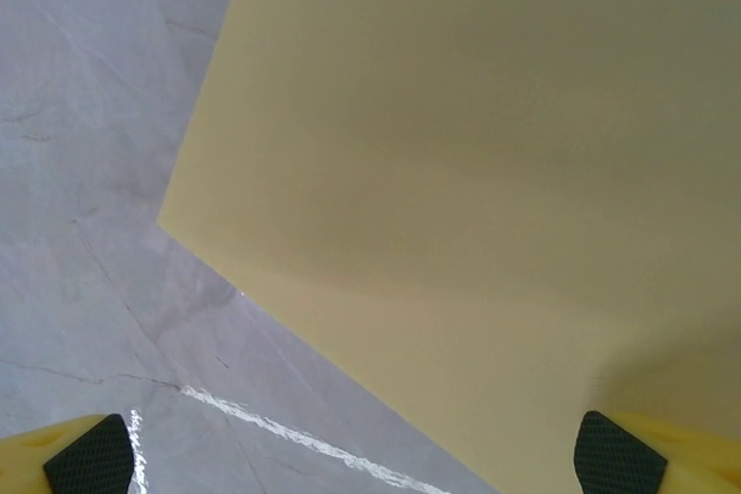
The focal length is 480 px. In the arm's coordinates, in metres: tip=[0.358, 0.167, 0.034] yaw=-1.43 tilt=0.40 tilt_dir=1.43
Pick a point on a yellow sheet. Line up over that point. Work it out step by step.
Yellow sheet: at (466, 171)
Where the gripper would land: (389, 373)
Gap right in the image ≈ 0.015 m
Gap up in the image ≈ 0.048 m
Image right, in the arm's axes = (cos(yaw), sin(yaw)) = (cos(-1.43), sin(-1.43)) = (0.140, -0.990)
Image up, in the arm's axes = (-sin(yaw), cos(yaw)) = (0.990, 0.140)
Move = gap right × image right + gap up × image up = 0.015 × (0.140, -0.990) + 0.048 × (0.990, 0.140) = (0.050, -0.008) m
New position = tip + move = (0.358, 0.167) + (0.050, -0.008) = (0.408, 0.159) m
Distance to move = √(0.050² + (-0.008)²) = 0.051 m
Lined up before moving (within 0.02 m)? 0.051 ≥ 0.02, so no
